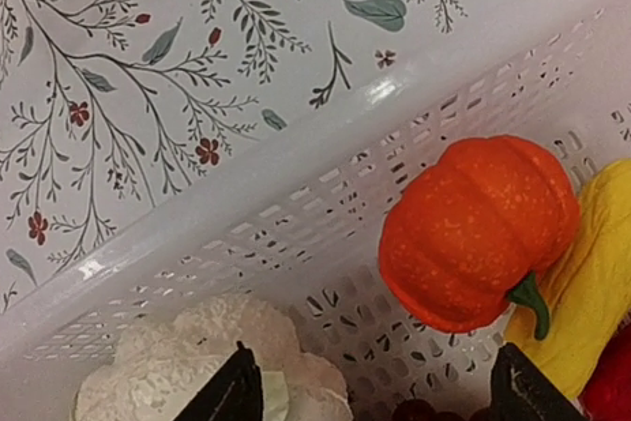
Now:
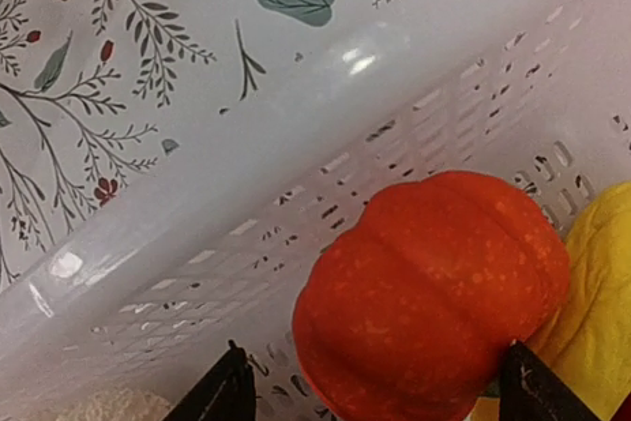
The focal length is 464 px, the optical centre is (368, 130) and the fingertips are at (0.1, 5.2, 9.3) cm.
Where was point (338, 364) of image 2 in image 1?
[420, 252]
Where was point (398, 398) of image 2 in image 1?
[458, 278]
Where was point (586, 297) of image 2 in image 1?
[592, 231]
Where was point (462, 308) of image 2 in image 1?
[507, 216]
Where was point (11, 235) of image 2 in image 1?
[106, 185]
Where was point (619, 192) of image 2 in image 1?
[615, 165]
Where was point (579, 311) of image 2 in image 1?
[587, 242]
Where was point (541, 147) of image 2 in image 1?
[558, 134]
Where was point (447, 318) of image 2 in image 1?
[497, 221]
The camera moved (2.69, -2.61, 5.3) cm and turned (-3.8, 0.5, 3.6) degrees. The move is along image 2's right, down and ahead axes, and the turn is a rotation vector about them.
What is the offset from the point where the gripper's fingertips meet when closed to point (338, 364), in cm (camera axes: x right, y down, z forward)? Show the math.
Match in image 1: (420, 252)
Lens distortion: too large to triangulate
Depth ~ 9.3 cm
Right of the camera ~ -0.7 cm
Down from the camera ~ 5.2 cm
From the fingertips = (right, down, depth) - fingertips = (-0.7, 5.2, 9.3) - (0.1, 5.2, 9.3) = (-0.8, 0.0, 0.0) cm
Is that point where the fingertips would close? yes
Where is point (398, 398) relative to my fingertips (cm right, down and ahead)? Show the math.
Match in image 1: (458, 278)
Lens distortion: too large to triangulate
Depth ~ 8.9 cm
Right of the camera ~ 0.7 cm
Down from the camera ~ 5.9 cm
From the fingertips = (right, down, depth) - fingertips = (0.7, 5.9, 8.9) - (0.1, 5.2, 9.3) = (0.6, 0.7, -0.4) cm
Is that point where the fingertips would close? yes
